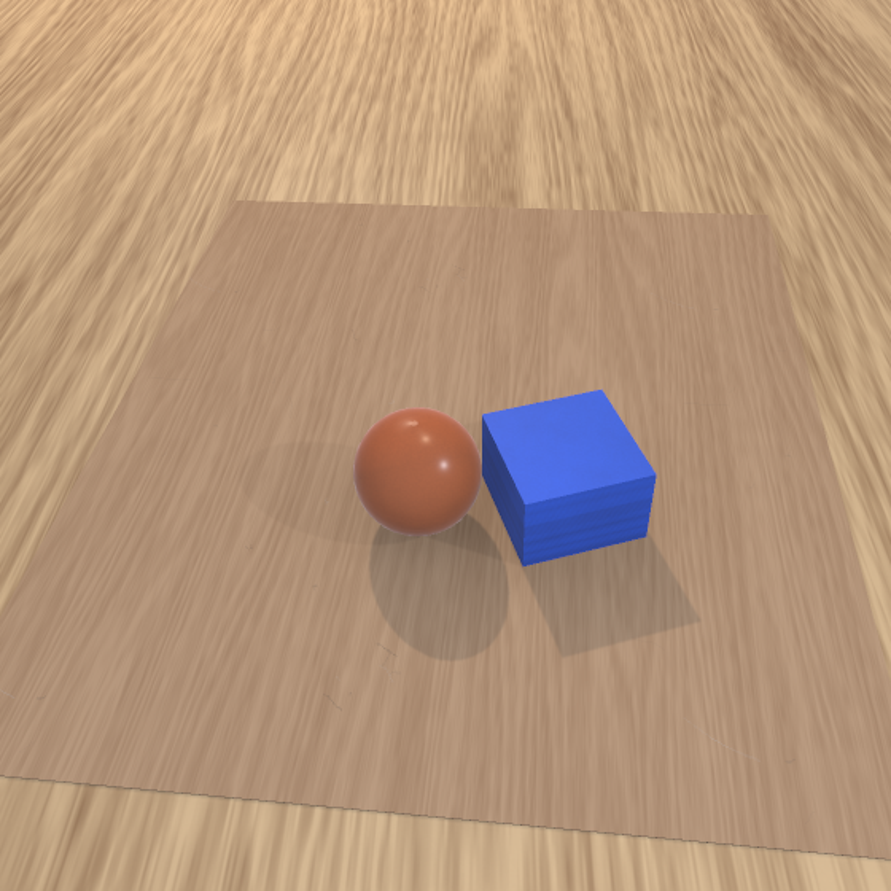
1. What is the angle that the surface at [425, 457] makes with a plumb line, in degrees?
55°
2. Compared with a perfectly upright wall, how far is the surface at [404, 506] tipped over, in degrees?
12°
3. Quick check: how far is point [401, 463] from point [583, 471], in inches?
2.3 inches
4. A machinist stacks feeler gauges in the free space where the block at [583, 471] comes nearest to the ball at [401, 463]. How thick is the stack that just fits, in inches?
0.2 inches
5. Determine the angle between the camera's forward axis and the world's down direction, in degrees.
47°
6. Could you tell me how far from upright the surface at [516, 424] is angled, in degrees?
90°
